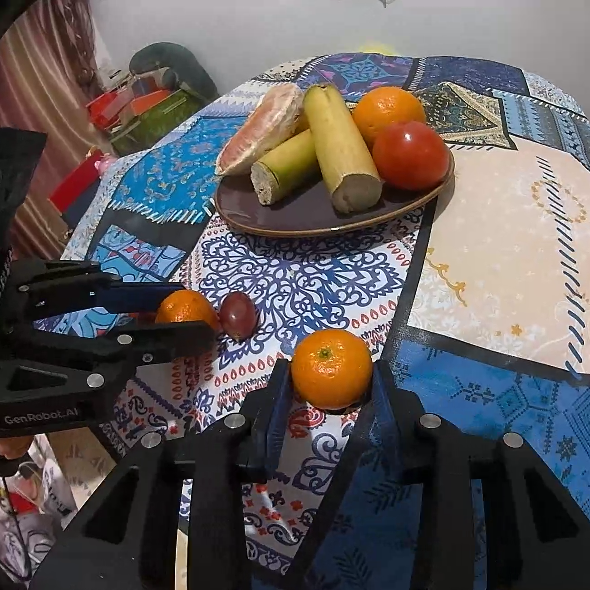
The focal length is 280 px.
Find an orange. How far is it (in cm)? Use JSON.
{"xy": [331, 363], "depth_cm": 10.5}
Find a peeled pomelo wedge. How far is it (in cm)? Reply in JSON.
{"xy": [270, 125], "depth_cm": 18.6}
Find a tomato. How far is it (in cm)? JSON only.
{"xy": [411, 156], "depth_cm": 14.4}
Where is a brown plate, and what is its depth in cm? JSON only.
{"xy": [303, 213], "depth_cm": 18.9}
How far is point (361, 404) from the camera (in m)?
0.120
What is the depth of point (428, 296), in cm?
14.1
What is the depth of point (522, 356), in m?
0.115
